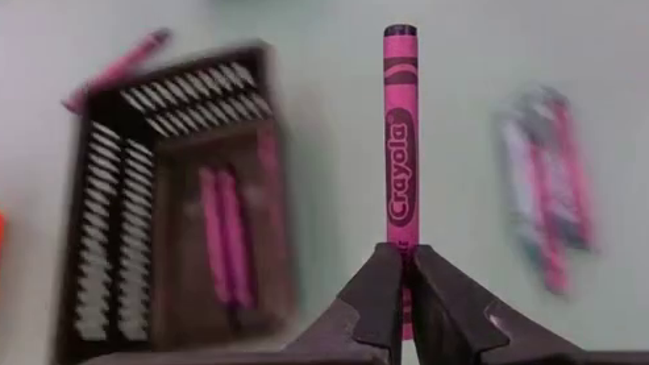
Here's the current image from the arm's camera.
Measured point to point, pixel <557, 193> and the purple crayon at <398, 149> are 0.165 m apart.
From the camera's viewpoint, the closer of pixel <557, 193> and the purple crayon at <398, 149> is the purple crayon at <398, 149>.
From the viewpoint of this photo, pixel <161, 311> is 0.244 m away.
